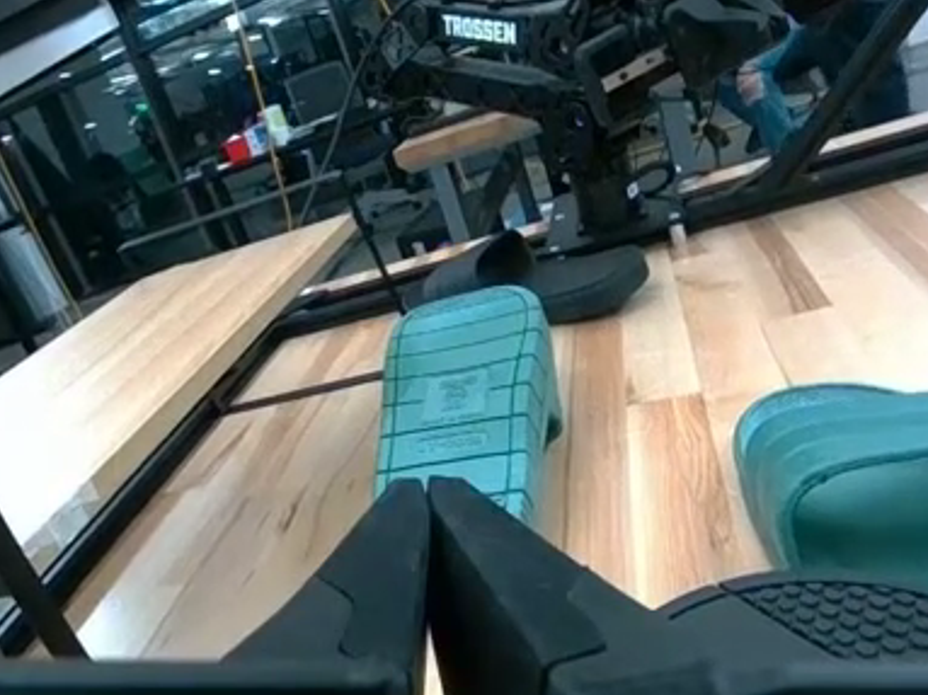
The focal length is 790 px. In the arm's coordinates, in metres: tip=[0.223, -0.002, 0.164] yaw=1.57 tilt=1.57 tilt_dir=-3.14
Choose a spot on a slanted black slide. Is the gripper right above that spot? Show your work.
Slanted black slide: pixel (866, 623)
Spot straight below the gripper: below the picture
Offset right in the picture ≈ 0.090 m
Offset up in the picture ≈ 0.070 m
Picture right, in the arm's axes = (cos(yaw), sin(yaw)) = (cos(1.57), sin(1.57)) = (0.001, 1.000)
Picture up, in the arm's axes = (-sin(yaw), cos(yaw)) = (-1.000, 0.001)
Move = offset right × picture right + offset up × picture up = 0.090 × (0.001, 1.000) + 0.070 × (-1.000, 0.001) = (-0.070, 0.090) m
Target = tip + move = (0.223, -0.002) + (-0.070, 0.090) = (0.153, 0.088) m
Length of the move = √((-0.070)² + 0.090²) = 0.114 m
Lined up (within 0.02 m)? 0.114 ≥ 0.02, so no
